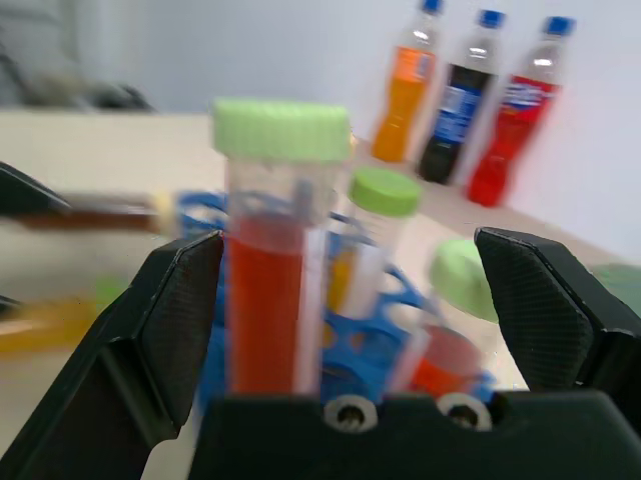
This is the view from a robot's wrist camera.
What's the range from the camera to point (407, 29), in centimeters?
about 64.4 cm
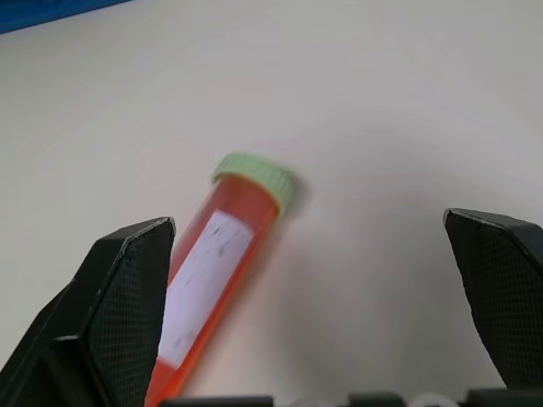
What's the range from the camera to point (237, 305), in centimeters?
about 16.8 cm
